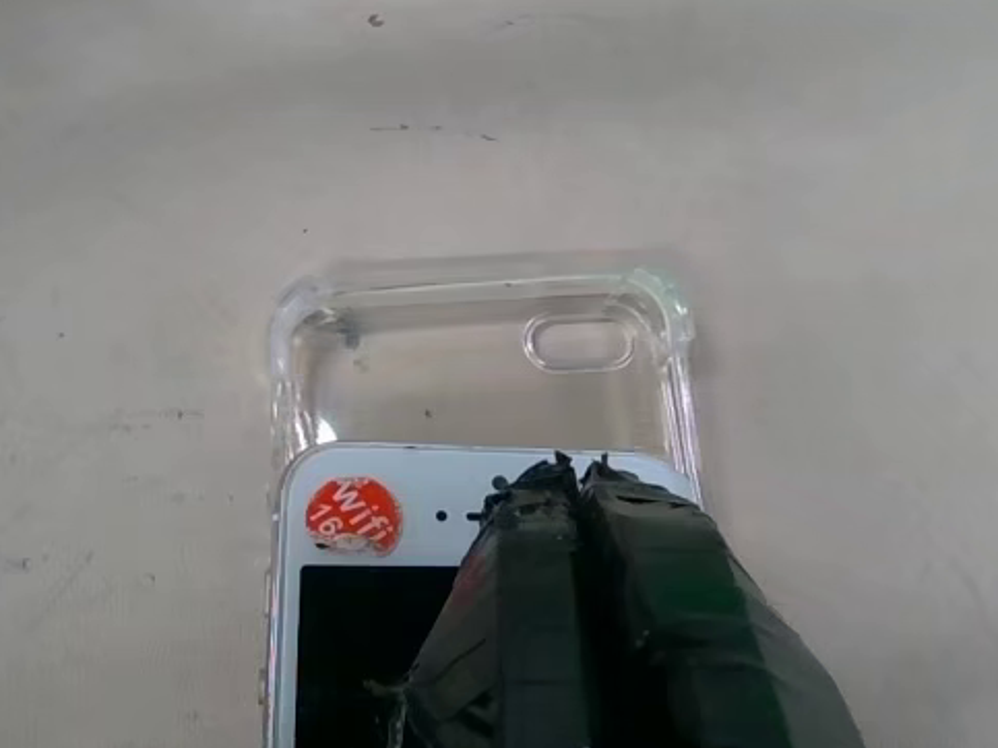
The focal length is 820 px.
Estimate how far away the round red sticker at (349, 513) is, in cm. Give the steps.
Actual span: about 1.1 cm
Endpoints: (306, 509), (401, 518)
Apparent span = sqrt((401 - 306)^2 + (518 - 509)^2) = 95 px
Depth = focal length * actual span / apparent span = 820 * 1.1 / 95 = 9.5 cm
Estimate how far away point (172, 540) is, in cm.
9.8
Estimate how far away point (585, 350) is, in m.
0.110
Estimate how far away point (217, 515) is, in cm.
10.0
